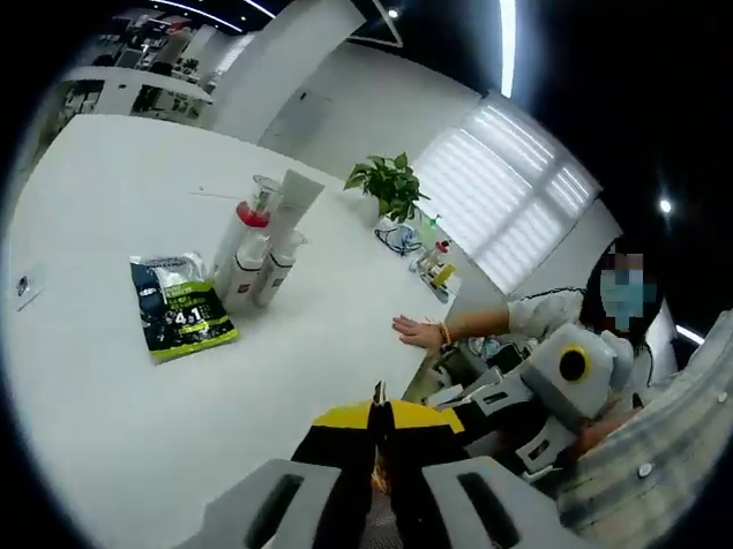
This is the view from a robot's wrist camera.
Which one is farther, camera-wise: the potted plant at (388, 185) or the red-capped pump bottle at (242, 234)?
The potted plant
What is the depth value of the white tube at (299, 202)?
29.1 centimetres
The point at (538, 258): how much farther than the point at (257, 195)?
181.3 centimetres
What is the distance between the camera and the point at (176, 222)?
31.5 centimetres
How far is the point at (528, 200) from me, looking through this camera?
203.9 centimetres
At what distance from the camera does the point at (307, 263) appear?
51.5 centimetres
